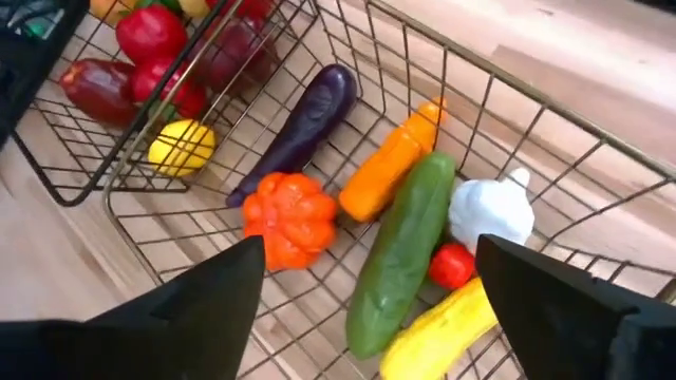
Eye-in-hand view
How far must I translate sideways so my jaws align with the orange carrot? Probably 1.3in to the right.
How far must I translate sideways so my jaws align with the orange pepper? Probably 2.1in to the left.
How far must I translate sideways so my jaws align with the purple eggplant? Probably 1.7in to the left.
How far must I translate sideways so my jaws align with the green cucumber? Probably 1.3in to the right.
Along the line the hand is pointing, how far ahead of the fingertips does the orange pepper lie? It's 5.6in.
